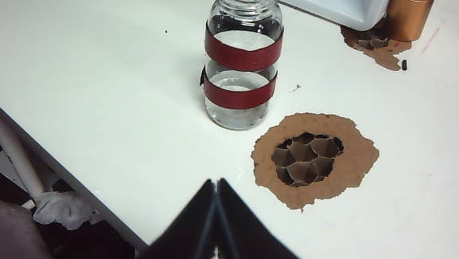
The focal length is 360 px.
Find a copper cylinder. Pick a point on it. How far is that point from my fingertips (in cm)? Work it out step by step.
Where the fingertips would meet: pixel (175, 234), depth ≈ 9.6 cm
Copper cylinder: pixel (410, 7), depth ≈ 42.7 cm
Ahead = object depth - fingertip depth = 42.7 - 9.6 = 33.1 cm
Right of the fingertips ≈ 24.5 cm
Down from the fingertips ≈ -13.8 cm
Straight-line distance = √(ahead² + right² + down²) = √(33.1² + 24.5² + (-13.8)²) = 43.4 cm
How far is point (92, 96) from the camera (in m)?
0.374
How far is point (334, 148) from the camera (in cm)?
32.8
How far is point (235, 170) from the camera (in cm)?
30.8
